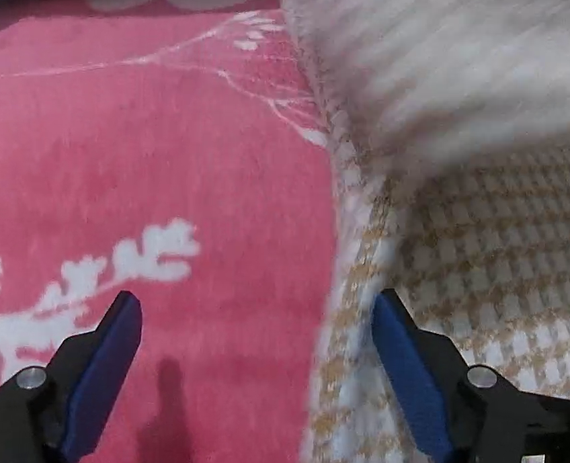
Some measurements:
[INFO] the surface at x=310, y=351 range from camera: 14.0 cm
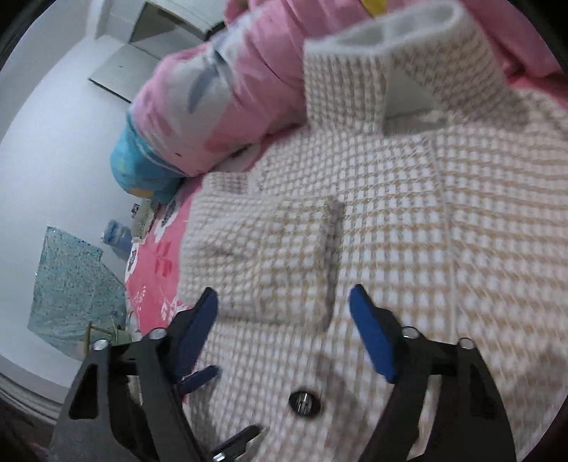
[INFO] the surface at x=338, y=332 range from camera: 13.2 cm
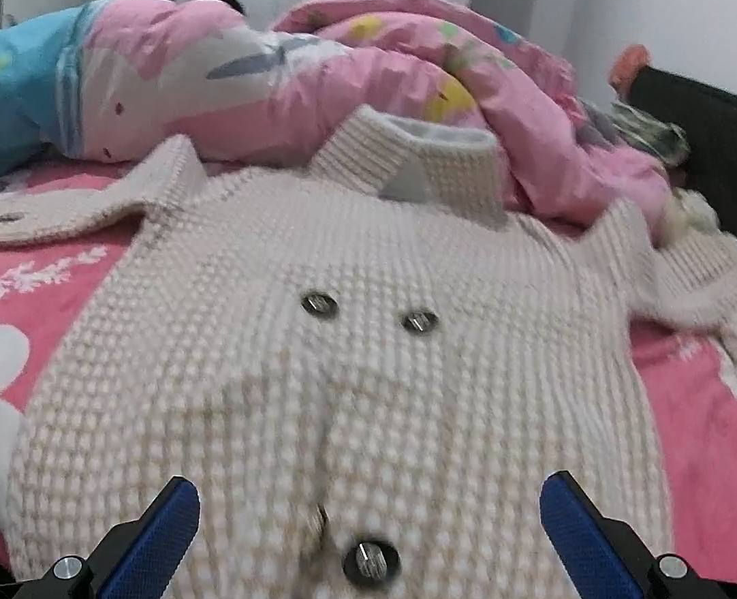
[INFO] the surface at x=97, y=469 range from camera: 18.0 cm
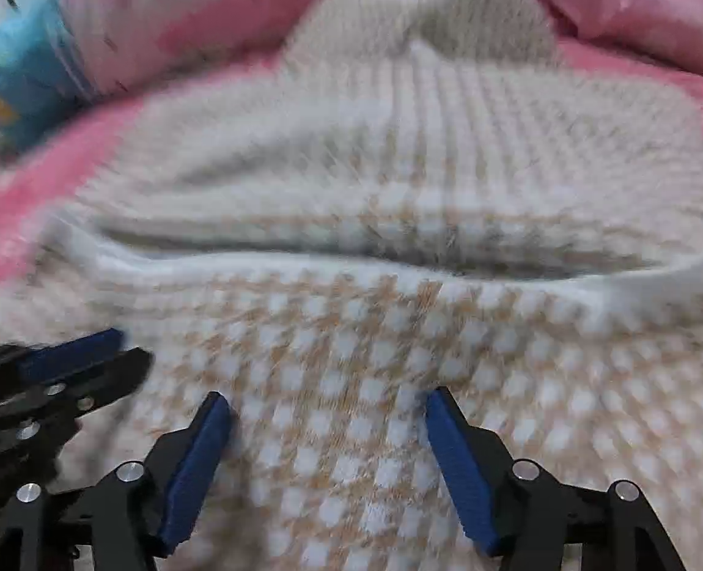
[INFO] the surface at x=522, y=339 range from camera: 11.5 cm
